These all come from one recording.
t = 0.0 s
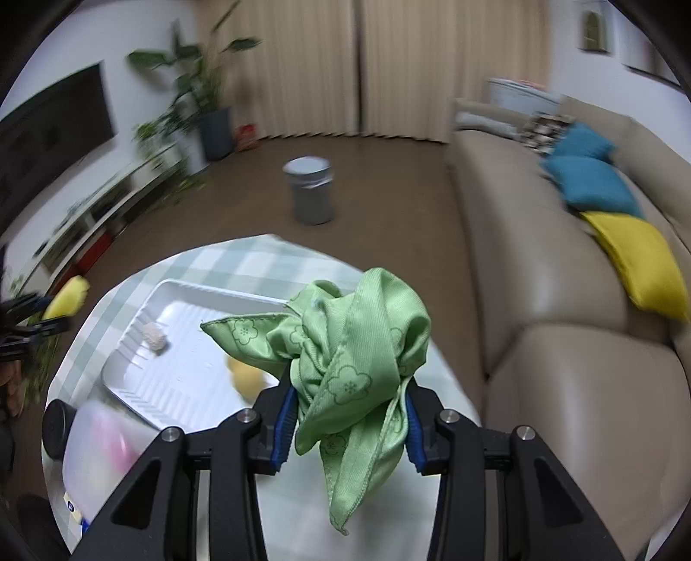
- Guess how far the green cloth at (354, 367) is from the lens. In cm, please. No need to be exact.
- 8 centimetres
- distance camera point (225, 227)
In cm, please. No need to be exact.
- 131 centimetres
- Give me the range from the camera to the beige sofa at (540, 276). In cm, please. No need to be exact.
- 48 centimetres
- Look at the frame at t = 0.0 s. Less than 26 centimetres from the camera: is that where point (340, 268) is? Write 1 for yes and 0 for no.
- 0
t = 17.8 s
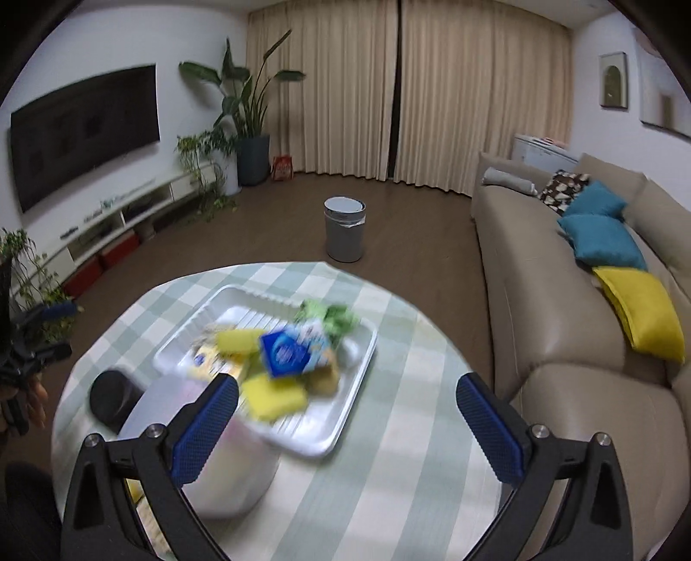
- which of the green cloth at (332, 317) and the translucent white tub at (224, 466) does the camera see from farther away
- the green cloth
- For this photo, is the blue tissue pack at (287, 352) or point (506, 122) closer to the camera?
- the blue tissue pack at (287, 352)
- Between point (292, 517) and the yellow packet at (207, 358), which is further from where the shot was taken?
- the yellow packet at (207, 358)
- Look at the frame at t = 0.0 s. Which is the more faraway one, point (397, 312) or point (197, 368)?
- point (197, 368)
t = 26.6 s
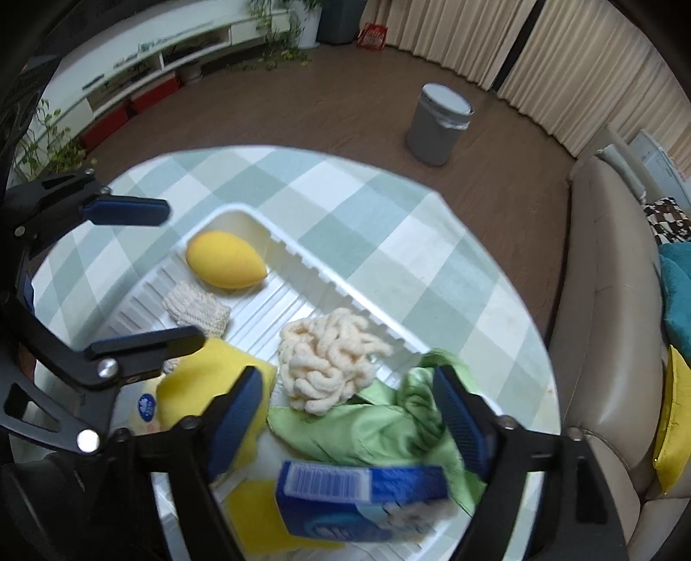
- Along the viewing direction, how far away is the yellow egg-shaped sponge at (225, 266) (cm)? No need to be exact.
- 16 centimetres
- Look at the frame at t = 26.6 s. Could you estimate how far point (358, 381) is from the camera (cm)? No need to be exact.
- 12 centimetres
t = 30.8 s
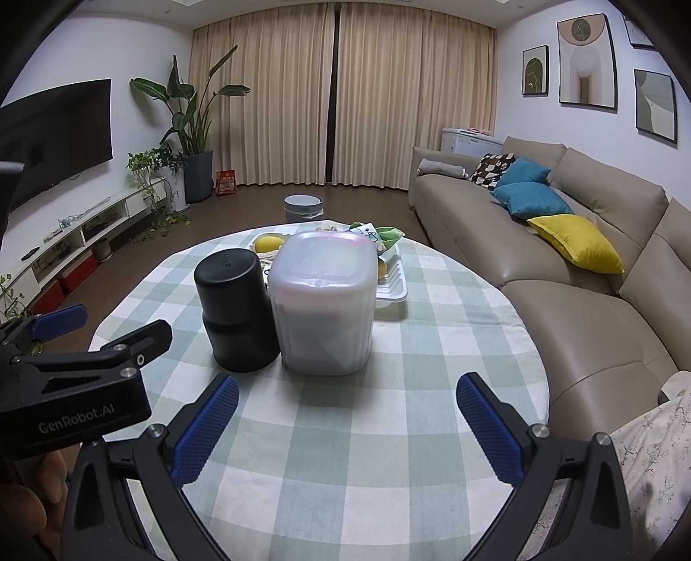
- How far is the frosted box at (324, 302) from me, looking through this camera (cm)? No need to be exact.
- 20 centimetres
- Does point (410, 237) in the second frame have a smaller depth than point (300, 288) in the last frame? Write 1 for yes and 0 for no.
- 0
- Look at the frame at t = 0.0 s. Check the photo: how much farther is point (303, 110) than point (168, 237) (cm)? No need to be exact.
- 83 centimetres
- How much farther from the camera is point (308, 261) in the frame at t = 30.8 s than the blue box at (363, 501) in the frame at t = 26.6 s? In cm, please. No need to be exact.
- 14 centimetres
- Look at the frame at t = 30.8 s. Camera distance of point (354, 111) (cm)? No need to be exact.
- 225 centimetres
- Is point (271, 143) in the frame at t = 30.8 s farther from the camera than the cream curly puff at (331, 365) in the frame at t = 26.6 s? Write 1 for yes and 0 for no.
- 1
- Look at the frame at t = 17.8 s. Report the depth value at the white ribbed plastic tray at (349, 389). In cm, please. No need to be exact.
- 28 centimetres
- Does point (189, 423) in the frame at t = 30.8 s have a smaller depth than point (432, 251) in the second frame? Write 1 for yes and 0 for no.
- 1
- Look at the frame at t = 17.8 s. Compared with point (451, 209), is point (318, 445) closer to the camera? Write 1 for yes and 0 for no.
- 1
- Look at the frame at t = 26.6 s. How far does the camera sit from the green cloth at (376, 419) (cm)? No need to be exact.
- 12 centimetres
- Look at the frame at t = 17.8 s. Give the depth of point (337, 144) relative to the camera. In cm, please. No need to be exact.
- 246 centimetres
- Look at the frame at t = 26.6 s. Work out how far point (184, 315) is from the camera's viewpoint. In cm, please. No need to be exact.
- 15 centimetres
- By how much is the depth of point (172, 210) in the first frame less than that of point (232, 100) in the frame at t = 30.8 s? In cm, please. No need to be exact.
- 58 centimetres
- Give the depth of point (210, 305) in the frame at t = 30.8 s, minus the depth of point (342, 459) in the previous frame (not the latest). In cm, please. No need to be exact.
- 11 centimetres
